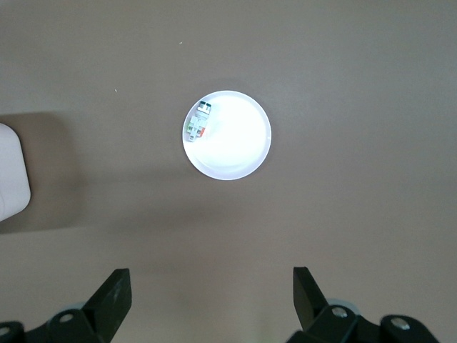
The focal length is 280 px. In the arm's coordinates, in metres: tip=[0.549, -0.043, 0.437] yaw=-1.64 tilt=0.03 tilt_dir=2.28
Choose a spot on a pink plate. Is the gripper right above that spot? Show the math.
Pink plate: at (240, 153)
Spot straight below the gripper: (227, 172)
Error right in the image ≈ 0.028 m
Error up in the image ≈ 0.040 m
Image right, in the arm's axes = (cos(yaw), sin(yaw)) = (cos(-1.64), sin(-1.64)) = (-0.069, -0.998)
Image up, in the arm's axes = (-sin(yaw), cos(yaw)) = (0.998, -0.069)
Move = error right × image right + error up × image up = 0.028 × (-0.069, -0.998) + 0.040 × (0.998, -0.069) = (0.038, -0.031) m
Target = tip + move = (0.549, -0.043) + (0.038, -0.031) = (0.587, -0.074) m
Length of the move = √(0.038² + (-0.031)²) = 0.049 m
Lined up (within 0.02 m)? 0.049 ≥ 0.02, so no
